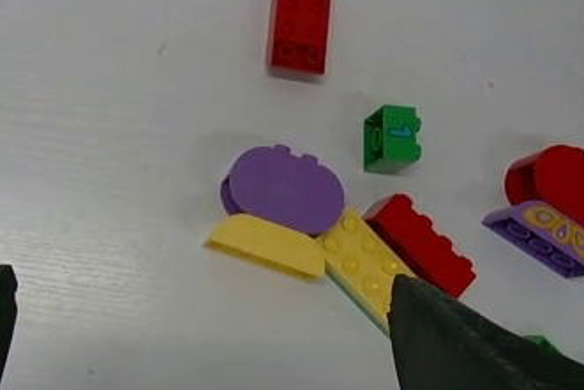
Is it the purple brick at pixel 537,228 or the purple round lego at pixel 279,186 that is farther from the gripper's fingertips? The purple brick
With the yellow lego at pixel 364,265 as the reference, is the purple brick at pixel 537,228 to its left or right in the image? Right
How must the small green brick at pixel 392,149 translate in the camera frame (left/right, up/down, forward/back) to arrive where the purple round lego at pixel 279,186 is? Left by 0.063 meters / down by 0.021 meters / back by 0.016 meters
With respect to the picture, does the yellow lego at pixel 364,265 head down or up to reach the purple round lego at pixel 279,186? Up
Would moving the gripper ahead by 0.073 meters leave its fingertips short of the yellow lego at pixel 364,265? Yep
